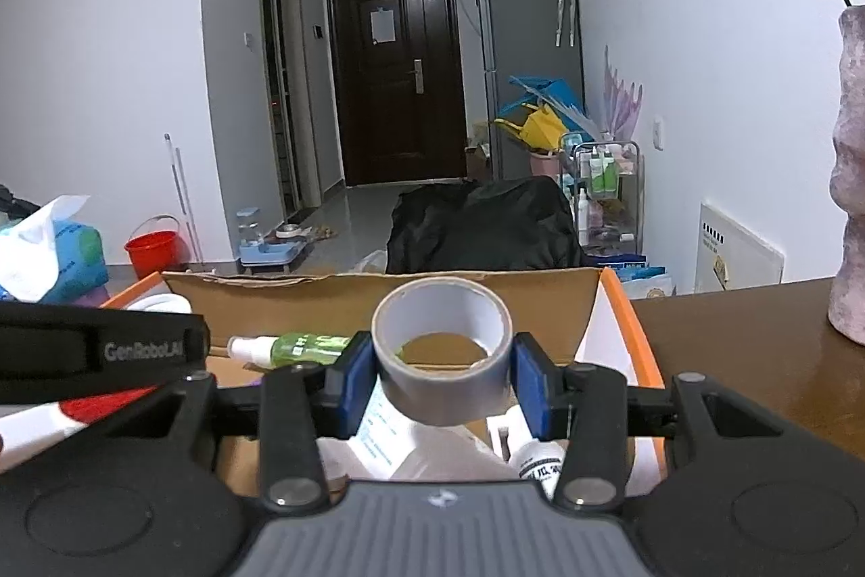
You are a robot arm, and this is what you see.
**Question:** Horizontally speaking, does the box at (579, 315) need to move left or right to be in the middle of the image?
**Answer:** left

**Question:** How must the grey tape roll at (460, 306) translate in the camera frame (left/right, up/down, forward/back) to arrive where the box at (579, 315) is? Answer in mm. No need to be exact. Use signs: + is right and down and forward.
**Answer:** 80, 32, 154

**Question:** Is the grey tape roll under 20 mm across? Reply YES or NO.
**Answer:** NO

